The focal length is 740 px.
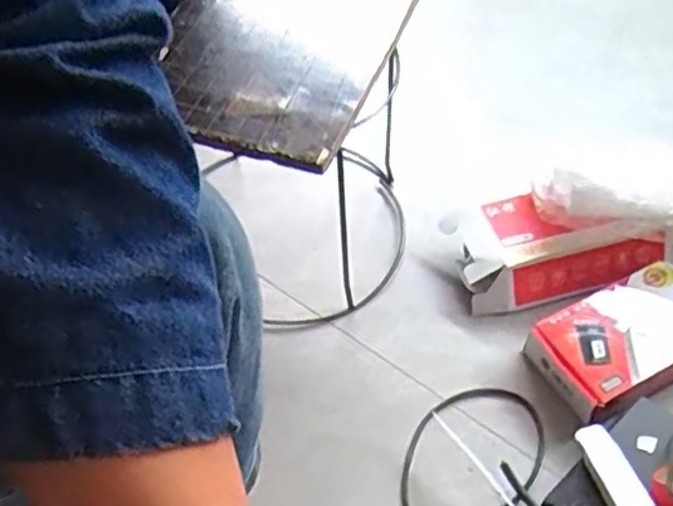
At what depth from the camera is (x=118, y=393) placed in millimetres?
228

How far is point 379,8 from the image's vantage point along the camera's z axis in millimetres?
1476

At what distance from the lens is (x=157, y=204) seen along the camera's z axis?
245 mm

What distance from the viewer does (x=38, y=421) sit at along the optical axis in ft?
0.73

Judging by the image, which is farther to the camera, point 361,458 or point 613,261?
point 613,261

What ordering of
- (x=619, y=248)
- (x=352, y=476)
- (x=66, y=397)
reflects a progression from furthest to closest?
1. (x=619, y=248)
2. (x=352, y=476)
3. (x=66, y=397)

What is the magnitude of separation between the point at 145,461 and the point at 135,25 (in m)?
0.14

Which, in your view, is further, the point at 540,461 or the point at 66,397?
the point at 540,461

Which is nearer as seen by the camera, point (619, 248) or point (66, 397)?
point (66, 397)

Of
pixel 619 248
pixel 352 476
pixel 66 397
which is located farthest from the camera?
pixel 619 248

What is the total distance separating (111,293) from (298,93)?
0.51 meters

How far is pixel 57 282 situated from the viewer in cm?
22.5

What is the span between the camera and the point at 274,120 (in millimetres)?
701

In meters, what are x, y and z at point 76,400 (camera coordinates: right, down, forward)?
(-0.080, 0.045, 0.224)

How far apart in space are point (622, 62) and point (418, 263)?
2.203 feet

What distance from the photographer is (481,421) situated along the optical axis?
2.646 feet

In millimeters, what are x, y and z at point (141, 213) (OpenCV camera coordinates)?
(-64, -13, 243)

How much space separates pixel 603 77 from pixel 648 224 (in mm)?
540

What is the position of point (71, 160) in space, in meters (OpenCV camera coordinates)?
(-0.084, -0.029, 0.235)

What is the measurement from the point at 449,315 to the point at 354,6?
2.891ft

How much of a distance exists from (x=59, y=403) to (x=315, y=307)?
2.324 ft

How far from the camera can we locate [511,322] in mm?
886

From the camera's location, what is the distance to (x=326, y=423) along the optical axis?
795mm
